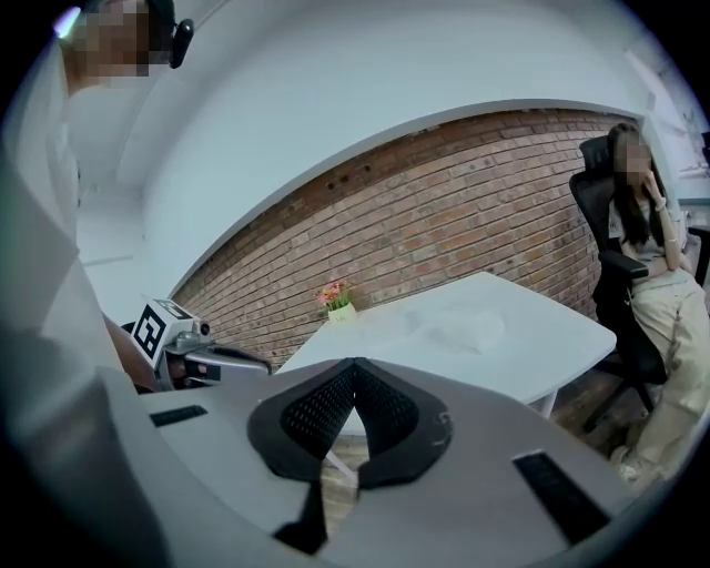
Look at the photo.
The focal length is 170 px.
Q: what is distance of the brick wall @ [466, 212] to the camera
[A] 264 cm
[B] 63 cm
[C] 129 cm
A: B
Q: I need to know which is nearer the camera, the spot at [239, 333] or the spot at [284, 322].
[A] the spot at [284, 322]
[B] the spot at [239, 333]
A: A
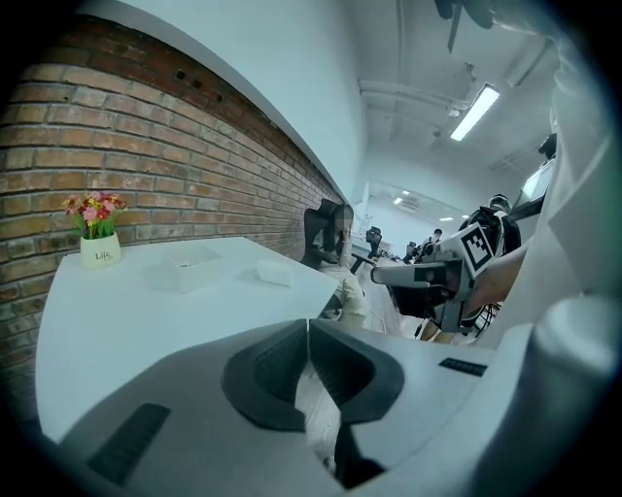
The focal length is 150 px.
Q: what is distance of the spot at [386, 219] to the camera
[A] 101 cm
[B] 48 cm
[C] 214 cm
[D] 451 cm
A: D
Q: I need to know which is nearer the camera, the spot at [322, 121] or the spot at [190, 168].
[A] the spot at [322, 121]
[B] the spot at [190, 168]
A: B
